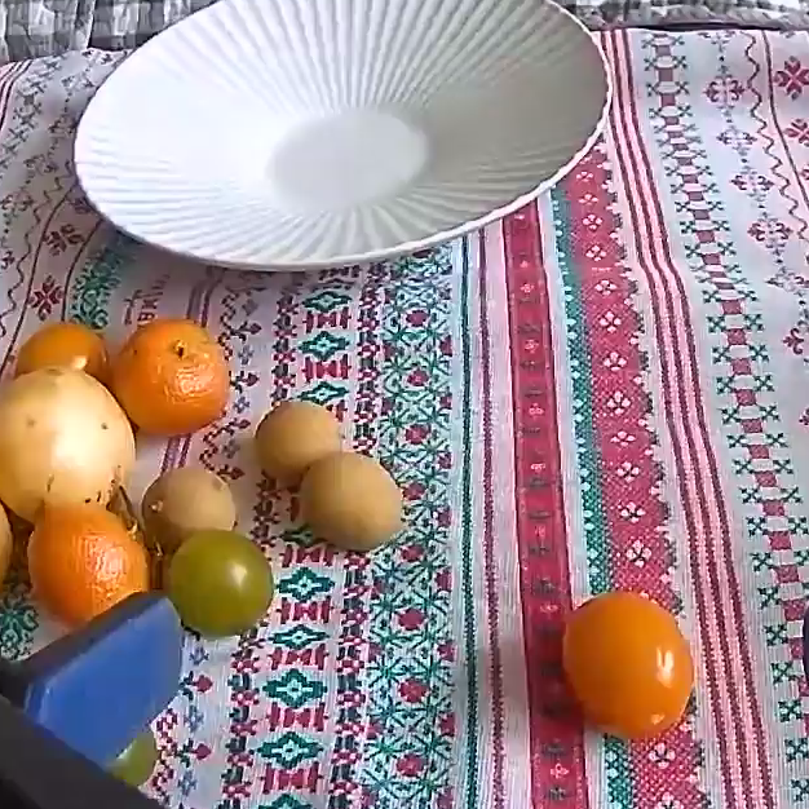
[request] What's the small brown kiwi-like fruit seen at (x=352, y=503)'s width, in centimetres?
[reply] about 3.0 centimetres
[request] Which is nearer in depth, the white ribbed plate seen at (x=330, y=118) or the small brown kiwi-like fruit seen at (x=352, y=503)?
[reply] the small brown kiwi-like fruit
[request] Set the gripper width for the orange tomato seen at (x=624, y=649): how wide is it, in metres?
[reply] about 0.030 metres
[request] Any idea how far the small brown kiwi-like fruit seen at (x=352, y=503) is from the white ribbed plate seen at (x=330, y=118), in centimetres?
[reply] about 20.5 centimetres
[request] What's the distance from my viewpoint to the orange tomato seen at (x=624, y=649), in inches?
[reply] about 8.7 inches
